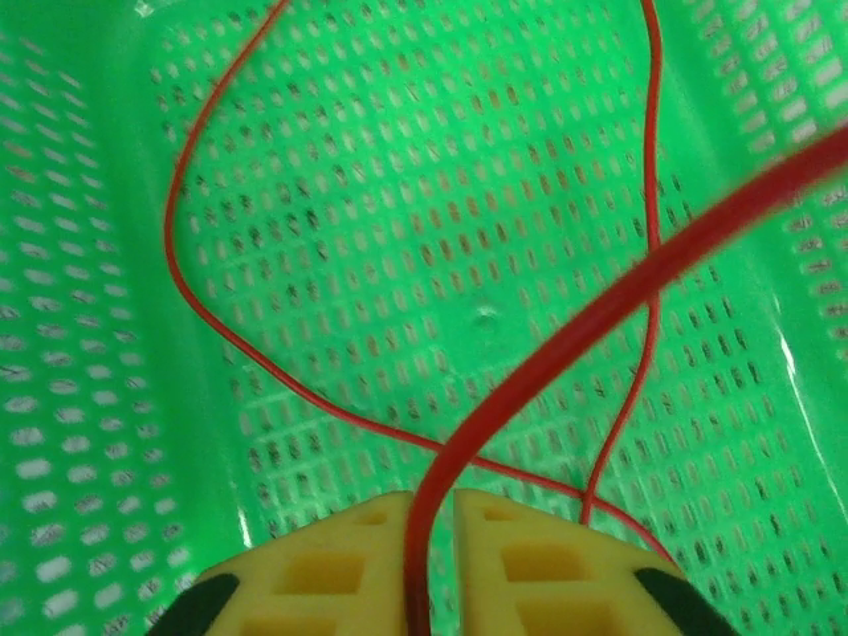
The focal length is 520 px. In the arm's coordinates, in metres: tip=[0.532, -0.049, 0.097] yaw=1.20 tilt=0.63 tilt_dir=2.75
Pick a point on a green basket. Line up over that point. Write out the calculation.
Green basket: pixel (396, 200)
Where the gripper would land: (427, 474)
Gap right in the picture ≈ -0.010 m
Gap up in the picture ≈ 0.091 m
Picture right, in the arm's axes = (cos(yaw), sin(yaw)) = (cos(1.20), sin(1.20)) = (0.362, 0.932)
Picture up, in the arm's axes = (-sin(yaw), cos(yaw)) = (-0.932, 0.362)
Move = gap right × picture right + gap up × picture up = -0.010 × (0.362, 0.932) + 0.091 × (-0.932, 0.362) = (-0.088, 0.024) m
New position = tip + move = (0.532, -0.049) + (-0.088, 0.024) = (0.444, -0.025) m
Distance to move = √((-0.088)² + 0.024²) = 0.091 m
Lined up before moving (within 0.02 m)? 0.091 ≥ 0.02, so no
